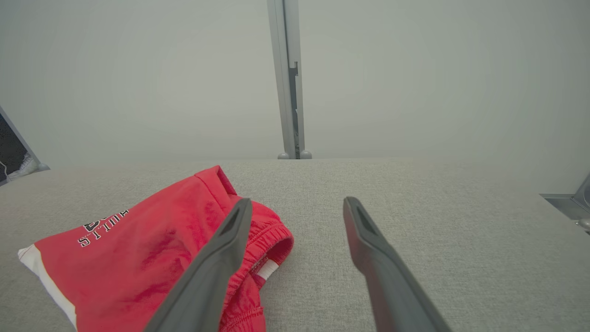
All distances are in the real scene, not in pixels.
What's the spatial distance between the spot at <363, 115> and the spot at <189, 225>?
61.0 centimeters
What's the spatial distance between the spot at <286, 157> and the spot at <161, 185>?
43.0 centimeters
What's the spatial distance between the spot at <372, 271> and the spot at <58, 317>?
28.8 centimeters
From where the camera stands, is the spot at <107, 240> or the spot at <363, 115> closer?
the spot at <107, 240>
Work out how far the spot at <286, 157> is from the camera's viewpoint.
75.1 centimeters
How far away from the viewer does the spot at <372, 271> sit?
7.1 centimeters
